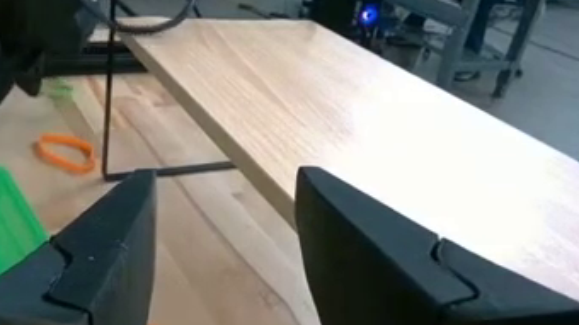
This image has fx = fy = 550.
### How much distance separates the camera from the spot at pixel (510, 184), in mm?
Somewhere near 305mm.

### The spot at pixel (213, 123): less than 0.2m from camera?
no

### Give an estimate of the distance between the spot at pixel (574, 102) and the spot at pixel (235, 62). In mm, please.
My estimate is 3785mm.

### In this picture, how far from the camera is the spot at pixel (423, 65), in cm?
349.4cm or so.

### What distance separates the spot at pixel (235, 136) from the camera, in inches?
11.2in.

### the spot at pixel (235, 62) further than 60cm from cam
no

